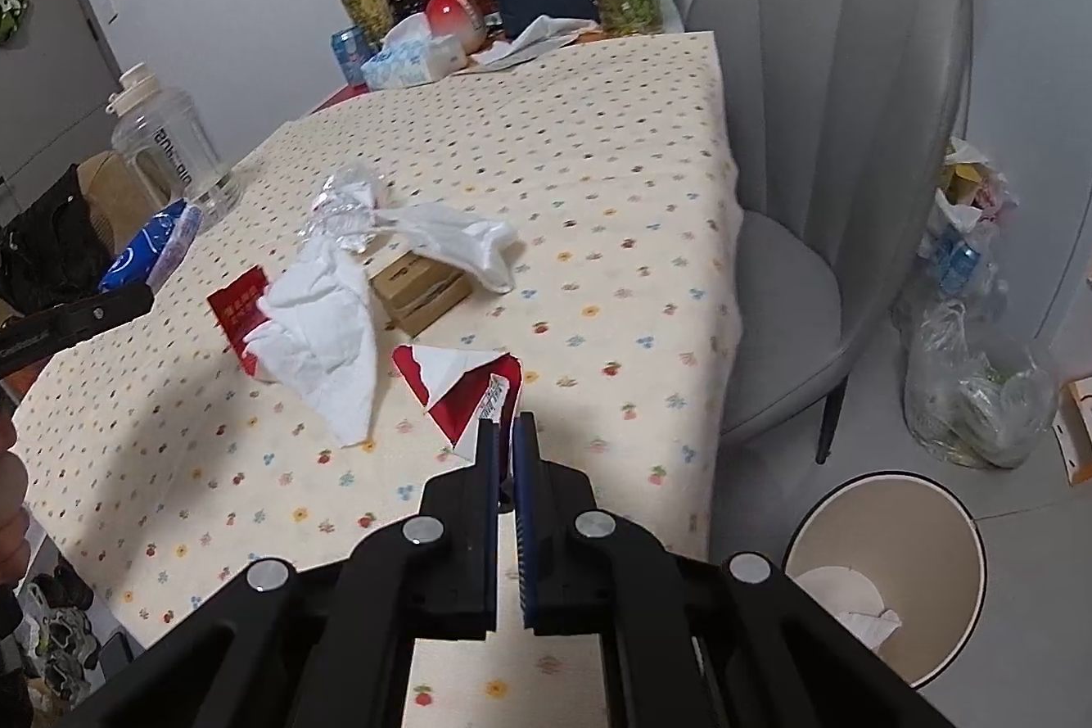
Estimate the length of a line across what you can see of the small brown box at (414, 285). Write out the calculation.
Physical size ≈ 4.0 cm
Edge pixels: (395, 259), (439, 318)
Size in pixels = √((439 − 395)² + (318 − 259)²) = 74 px
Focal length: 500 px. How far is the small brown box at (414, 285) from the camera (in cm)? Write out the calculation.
Depth = focal length × physical size / size in pixels = 500 × 4.0 / 74 = 27.0 cm
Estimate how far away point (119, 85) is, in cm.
142.6
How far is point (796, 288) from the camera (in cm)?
58.6
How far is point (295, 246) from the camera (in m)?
0.409
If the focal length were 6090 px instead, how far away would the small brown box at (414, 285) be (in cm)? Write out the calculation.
Depth = focal length × physical size / size in pixels = 6090 × 4.0 / 74 = 329.2 cm
